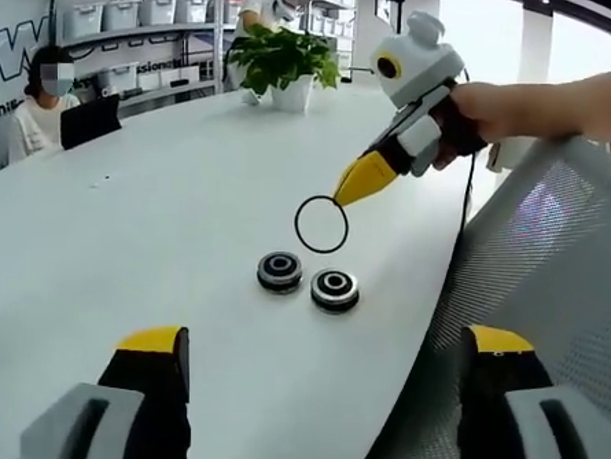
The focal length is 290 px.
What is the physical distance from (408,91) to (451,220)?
0.687 feet

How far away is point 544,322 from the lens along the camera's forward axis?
0.155m

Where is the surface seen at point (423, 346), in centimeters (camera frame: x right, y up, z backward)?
(10.9, -11.5, -24.6)

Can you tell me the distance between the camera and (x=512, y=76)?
148.56 inches

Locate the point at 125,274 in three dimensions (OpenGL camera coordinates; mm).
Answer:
(-199, -54, -275)

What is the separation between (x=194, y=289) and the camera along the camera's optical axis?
26.8 centimetres

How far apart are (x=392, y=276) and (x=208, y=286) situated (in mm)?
184

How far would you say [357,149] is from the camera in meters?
0.609

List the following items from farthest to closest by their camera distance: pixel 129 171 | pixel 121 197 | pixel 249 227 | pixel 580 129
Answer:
pixel 129 171 → pixel 121 197 → pixel 249 227 → pixel 580 129

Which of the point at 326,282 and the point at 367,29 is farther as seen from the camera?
the point at 367,29

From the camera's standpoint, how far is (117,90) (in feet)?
5.709

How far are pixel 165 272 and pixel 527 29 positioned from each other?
20.511 feet

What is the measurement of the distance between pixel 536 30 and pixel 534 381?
20.541 feet

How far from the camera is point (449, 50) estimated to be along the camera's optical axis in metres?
0.199

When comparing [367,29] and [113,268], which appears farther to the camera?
[367,29]

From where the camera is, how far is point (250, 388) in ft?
0.619

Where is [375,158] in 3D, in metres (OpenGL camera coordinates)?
(0.052, 0.052, -0.206)

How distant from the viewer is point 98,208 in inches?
15.15

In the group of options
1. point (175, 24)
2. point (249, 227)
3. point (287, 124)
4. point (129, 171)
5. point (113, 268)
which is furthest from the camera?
point (175, 24)

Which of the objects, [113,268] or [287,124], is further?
[287,124]

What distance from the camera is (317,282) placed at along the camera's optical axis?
256 millimetres

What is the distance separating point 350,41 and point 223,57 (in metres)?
2.970

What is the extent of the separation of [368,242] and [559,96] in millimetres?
276
